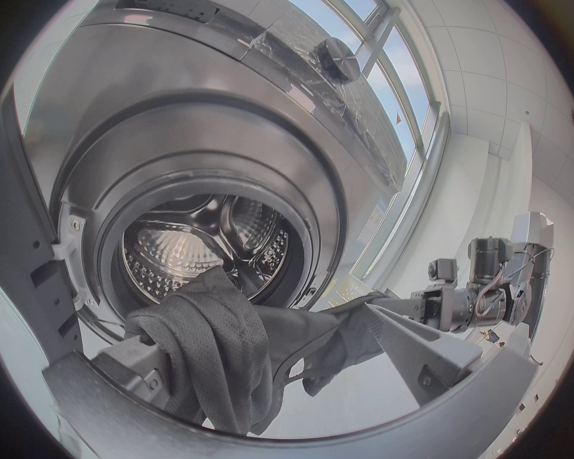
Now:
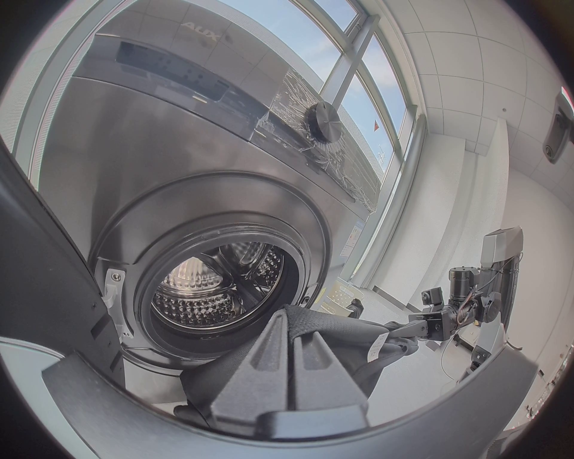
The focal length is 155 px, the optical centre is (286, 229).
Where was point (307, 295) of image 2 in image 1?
[313, 286]
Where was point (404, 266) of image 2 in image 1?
[420, 270]
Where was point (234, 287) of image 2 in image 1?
[235, 273]
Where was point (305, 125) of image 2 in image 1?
[314, 55]
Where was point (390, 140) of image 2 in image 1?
[412, 135]
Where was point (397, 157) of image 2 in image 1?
[419, 155]
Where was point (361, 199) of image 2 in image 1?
[386, 170]
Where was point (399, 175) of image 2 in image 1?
[420, 173]
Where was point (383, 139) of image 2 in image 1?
[405, 134]
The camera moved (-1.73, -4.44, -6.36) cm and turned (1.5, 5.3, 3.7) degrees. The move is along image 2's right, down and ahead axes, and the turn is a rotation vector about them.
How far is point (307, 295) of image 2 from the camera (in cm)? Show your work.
Same point in image 1: (313, 286)
Lens distortion: small
With the camera's turn undone = (313, 286) rotated by (-1.5, -5.3, -3.7) degrees = (302, 288)
Parallax in y = 288 − 295 = -7 px, too small to triangulate
Estimated depth ≈ 38.5 cm
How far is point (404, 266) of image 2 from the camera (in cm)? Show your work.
Same point in image 1: (420, 270)
Lens distortion: too large to triangulate
Estimated depth ≈ 184.4 cm
